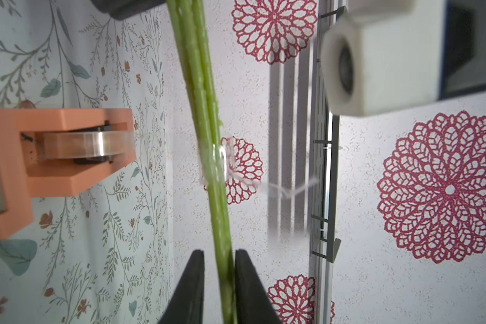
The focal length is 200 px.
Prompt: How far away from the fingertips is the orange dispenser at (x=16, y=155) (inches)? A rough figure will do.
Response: 4 inches

